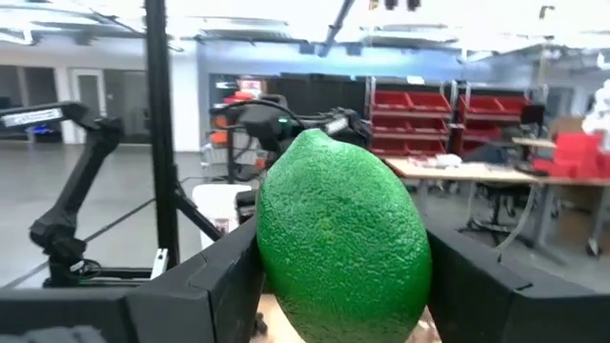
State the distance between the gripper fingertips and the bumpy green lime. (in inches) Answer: 1.3 inches
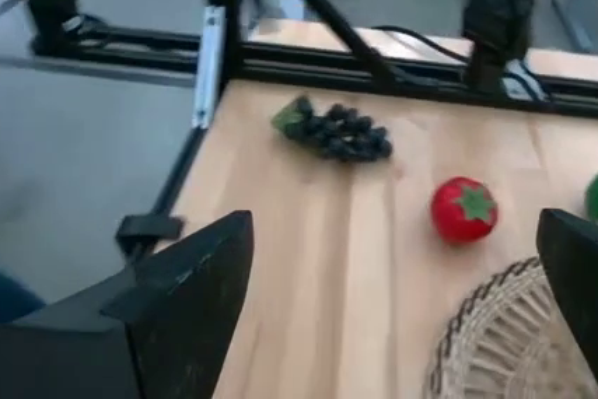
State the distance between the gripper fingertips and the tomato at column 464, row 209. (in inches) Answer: 13.1 inches
